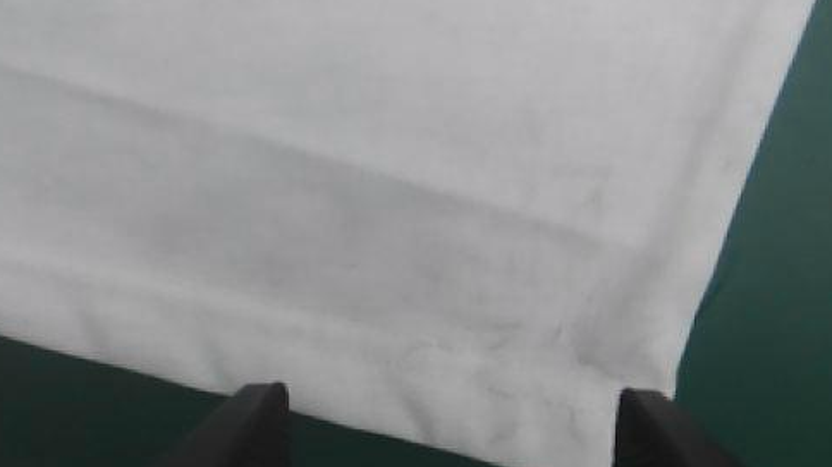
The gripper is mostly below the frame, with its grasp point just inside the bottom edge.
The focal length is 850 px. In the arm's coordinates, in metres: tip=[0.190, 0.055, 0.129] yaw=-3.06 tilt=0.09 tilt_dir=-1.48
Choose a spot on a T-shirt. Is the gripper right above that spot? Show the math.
T-shirt: pixel (373, 76)
Where the gripper would land: (449, 315)
Offset right in the picture: about -0.015 m
Offset up in the picture: about 0.047 m
Picture right, in the arm's axes = (cos(yaw), sin(yaw)) = (cos(-3.06), sin(-3.06)) = (-0.997, -0.082)
Picture up, in the arm's axes = (-sin(yaw), cos(yaw)) = (0.082, -0.997)
Move = offset right * picture right + offset up * picture up = -0.015 * (-0.997, -0.082) + 0.047 * (0.082, -0.997) = (0.019, -0.046) m
New position = tip + move = (0.190, 0.055) + (0.019, -0.046) = (0.209, 0.009) m
Length of the move = sqrt(0.019^2 + (-0.046)^2) = 0.050 m
Lined up (within 0.02 m)? 0.050 >= 0.02, so no
